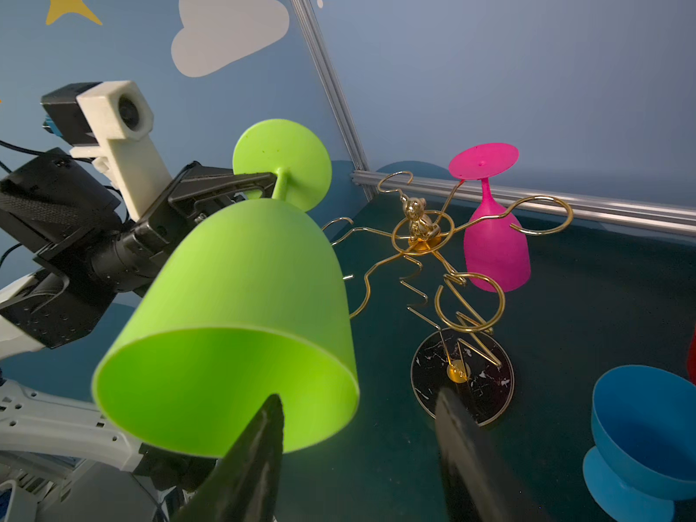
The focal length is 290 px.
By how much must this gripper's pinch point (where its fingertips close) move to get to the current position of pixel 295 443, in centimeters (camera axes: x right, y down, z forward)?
(-2.1, 2.4, 2.4)

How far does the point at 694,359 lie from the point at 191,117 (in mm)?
883

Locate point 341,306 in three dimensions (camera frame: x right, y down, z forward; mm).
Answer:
(-2, 15, 109)

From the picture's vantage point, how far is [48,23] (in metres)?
0.488

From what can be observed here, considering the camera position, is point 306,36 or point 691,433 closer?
point 691,433

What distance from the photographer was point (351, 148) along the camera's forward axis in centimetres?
93.4

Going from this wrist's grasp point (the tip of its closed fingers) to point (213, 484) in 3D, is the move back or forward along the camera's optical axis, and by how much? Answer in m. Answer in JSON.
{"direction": "back", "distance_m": 0.033}

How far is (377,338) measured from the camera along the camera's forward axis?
614 millimetres

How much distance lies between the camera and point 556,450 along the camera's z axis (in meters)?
0.389

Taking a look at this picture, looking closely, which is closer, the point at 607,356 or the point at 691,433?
the point at 691,433

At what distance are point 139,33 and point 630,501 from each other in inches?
39.99

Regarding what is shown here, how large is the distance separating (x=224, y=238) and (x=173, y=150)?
2.269ft

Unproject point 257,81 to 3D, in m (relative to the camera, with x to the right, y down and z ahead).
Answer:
(-0.230, -0.431, 0.723)

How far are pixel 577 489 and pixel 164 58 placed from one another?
956mm

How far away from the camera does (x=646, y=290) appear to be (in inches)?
18.39

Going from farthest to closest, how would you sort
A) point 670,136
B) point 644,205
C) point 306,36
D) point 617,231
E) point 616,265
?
point 306,36 > point 617,231 > point 616,265 > point 644,205 > point 670,136

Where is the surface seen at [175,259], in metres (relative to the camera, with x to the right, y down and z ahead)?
(-0.061, -0.001, 0.105)

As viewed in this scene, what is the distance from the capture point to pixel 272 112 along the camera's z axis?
766 millimetres

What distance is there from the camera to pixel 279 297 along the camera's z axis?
0.088 metres

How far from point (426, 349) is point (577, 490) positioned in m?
0.240

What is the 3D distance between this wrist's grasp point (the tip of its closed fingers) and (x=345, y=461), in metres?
0.458

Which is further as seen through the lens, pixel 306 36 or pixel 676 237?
pixel 306 36

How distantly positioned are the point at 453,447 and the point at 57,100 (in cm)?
28.9

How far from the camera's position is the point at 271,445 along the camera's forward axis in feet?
0.282

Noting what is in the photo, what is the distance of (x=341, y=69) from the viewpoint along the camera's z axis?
0.779m

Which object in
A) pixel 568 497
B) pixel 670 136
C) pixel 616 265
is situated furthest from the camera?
pixel 616 265

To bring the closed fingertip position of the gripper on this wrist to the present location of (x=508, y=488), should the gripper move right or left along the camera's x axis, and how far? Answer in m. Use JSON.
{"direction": "right", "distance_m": 0.032}
